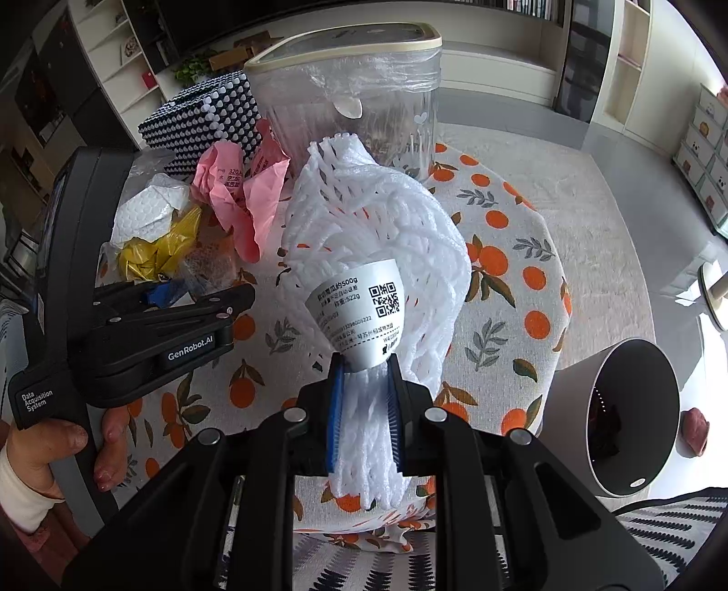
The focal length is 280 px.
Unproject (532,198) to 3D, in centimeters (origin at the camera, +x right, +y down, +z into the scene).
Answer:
(52.8, -29.4, 72.6)

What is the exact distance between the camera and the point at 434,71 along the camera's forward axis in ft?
0.467

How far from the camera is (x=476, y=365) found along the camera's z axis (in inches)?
6.32

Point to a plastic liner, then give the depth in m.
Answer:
(351,90), 0.147 m

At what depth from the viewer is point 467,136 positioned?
919 mm

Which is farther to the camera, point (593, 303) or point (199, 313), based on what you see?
point (593, 303)

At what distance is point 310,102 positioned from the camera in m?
0.157

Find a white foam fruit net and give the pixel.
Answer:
(378, 237)

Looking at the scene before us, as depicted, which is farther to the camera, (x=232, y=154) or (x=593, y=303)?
(x=593, y=303)

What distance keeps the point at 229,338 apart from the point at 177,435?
12.0 centimetres

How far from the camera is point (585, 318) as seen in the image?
532mm

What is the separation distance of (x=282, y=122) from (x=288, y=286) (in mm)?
141

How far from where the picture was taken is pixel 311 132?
18.7 centimetres

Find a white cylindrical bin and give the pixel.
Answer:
[628,409]

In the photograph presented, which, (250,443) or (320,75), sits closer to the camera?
(250,443)

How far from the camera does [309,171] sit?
0.416 feet

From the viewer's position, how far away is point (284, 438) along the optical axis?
0.064m

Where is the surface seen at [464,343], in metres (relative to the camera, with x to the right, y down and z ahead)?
(0.065, 0.032, 0.169)

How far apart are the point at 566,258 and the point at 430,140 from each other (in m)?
0.653
